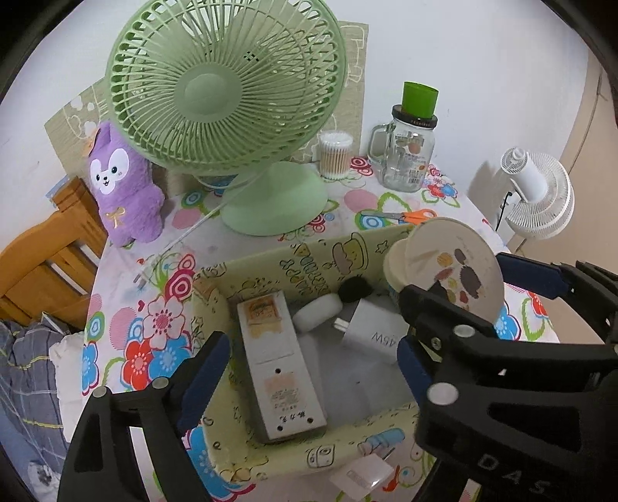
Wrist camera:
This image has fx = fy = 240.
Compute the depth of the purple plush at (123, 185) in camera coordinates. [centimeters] roughly 25.2cm
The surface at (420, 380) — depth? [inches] roughly 2.9in
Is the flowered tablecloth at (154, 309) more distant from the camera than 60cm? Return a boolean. false
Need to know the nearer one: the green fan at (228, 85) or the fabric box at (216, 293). the green fan
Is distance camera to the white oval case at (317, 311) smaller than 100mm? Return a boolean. false
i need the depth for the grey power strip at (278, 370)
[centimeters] roughly 17.1cm
